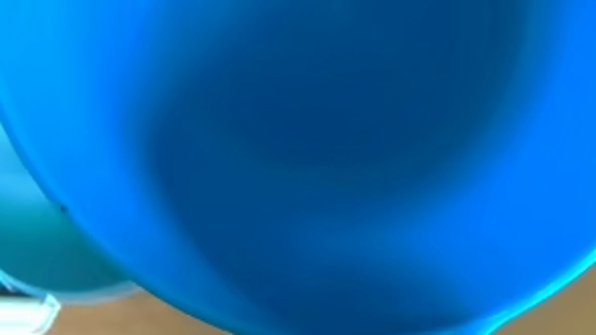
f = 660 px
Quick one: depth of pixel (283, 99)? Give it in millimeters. 117
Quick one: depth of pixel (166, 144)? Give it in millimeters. 110
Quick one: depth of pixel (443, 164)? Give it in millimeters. 112
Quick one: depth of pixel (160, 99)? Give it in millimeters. 111
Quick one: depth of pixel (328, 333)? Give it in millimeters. 81
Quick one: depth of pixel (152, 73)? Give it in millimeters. 111
